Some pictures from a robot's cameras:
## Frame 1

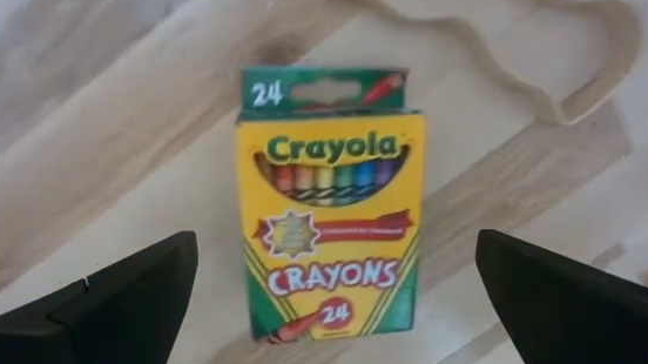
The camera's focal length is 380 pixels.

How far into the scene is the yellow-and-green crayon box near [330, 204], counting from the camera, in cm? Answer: approximately 14.4 centimeters
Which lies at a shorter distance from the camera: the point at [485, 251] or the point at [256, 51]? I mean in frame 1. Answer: the point at [485, 251]
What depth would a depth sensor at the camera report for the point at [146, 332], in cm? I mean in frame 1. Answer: approximately 7.7 centimeters
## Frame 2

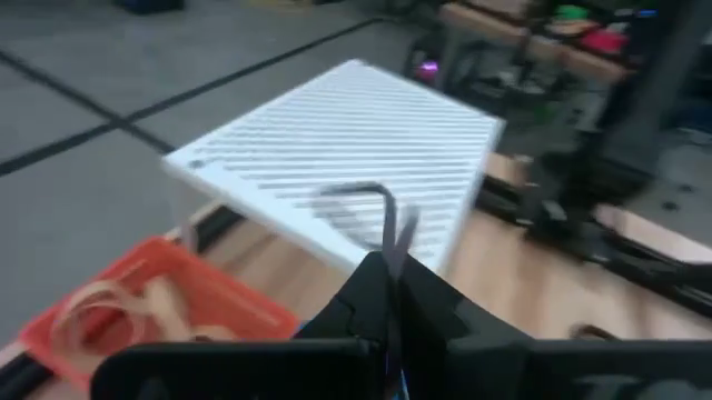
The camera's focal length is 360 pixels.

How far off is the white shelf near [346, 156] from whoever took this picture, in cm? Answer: approximately 32.7 centimeters
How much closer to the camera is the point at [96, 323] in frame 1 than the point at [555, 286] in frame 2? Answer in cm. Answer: 39.6 centimeters
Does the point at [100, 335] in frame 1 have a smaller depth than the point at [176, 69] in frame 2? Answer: yes
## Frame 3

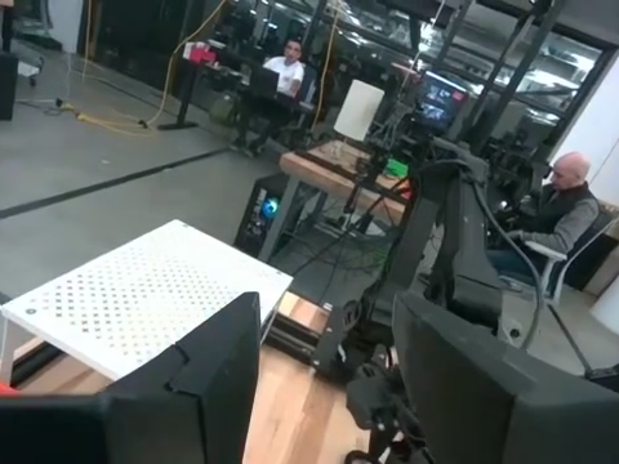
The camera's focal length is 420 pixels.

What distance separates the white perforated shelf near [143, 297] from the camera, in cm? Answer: approximately 48.4 centimeters
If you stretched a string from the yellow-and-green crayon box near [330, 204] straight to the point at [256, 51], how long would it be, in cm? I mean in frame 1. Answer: approximately 7.0 centimeters
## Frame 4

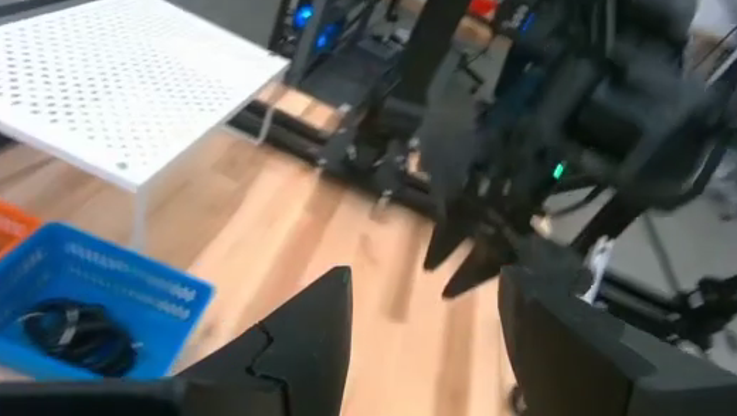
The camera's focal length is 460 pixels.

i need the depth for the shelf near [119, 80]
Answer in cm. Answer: approximately 45.9 centimeters
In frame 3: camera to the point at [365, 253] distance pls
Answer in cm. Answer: approximately 314.9 centimeters
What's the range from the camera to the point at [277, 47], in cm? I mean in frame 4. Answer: approximately 263.5 centimeters
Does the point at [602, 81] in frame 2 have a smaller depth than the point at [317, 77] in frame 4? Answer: yes
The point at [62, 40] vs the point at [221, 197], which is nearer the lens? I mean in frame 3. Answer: the point at [221, 197]
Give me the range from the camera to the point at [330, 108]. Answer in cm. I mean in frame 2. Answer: approximately 38.5 centimeters
